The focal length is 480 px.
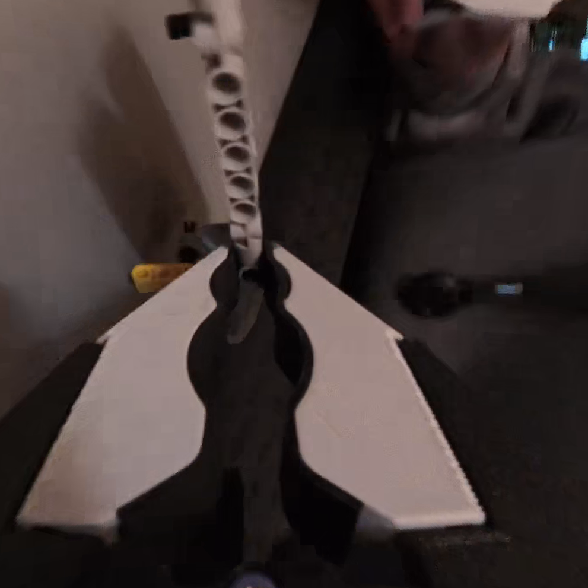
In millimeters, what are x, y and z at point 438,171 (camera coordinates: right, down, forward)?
(107, -92, 365)

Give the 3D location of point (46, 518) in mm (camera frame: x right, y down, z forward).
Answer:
(-33, 30, 62)

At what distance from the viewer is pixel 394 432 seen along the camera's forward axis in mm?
77

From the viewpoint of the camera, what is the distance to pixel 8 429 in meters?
0.073

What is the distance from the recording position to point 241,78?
0.095 m

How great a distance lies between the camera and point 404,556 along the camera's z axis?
0.202 ft

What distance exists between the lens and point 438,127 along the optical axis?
365mm

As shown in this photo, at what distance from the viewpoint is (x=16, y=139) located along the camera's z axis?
129mm

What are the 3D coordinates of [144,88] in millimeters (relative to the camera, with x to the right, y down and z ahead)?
(-55, -76, 171)

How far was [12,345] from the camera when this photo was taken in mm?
132

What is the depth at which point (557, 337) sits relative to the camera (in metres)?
0.291

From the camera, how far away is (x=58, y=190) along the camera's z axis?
0.142 metres
